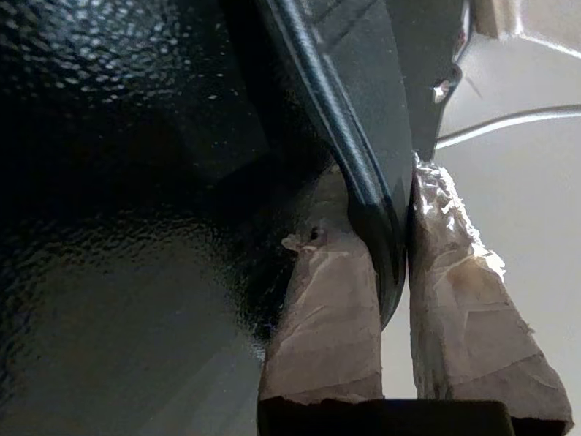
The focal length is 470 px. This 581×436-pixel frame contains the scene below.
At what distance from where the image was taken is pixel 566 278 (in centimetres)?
41.2

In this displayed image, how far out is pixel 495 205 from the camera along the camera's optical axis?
0.45 metres

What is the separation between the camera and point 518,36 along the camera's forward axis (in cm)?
45.7

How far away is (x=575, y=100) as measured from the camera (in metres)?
0.42

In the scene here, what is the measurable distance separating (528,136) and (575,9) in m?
0.12

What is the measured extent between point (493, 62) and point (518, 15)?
0.05 metres

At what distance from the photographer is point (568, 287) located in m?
0.41

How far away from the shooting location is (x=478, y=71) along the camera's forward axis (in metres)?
0.47

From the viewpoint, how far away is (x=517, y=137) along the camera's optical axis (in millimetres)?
447

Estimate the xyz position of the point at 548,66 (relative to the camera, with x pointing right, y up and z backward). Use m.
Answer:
(0.257, 0.152, -0.440)

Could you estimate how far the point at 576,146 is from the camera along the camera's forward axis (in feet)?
1.38

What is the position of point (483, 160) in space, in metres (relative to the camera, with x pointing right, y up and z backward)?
(0.196, 0.058, -0.460)

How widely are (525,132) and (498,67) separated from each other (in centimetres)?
7.6

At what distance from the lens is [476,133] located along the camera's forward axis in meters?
0.47

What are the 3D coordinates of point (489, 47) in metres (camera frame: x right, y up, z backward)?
(0.210, 0.180, -0.473)

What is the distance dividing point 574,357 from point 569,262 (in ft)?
0.28
